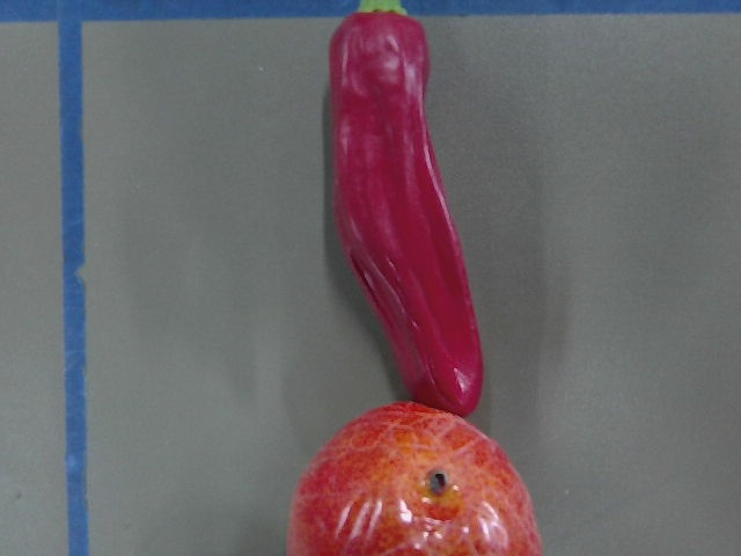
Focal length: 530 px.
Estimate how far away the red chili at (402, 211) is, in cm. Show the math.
True size ≈ 3.5 cm
Opposite edges: (337, 223), (444, 204)
Size in pixels = √((444 − 337)² + (223 − 204)²) = 109 px
Depth = focal length × true size ÷ size in pixels = 530 × 3.5 ÷ 109 = 17.0 cm
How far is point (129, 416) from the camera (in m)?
0.23
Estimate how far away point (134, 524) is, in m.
0.23
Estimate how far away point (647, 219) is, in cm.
18.9
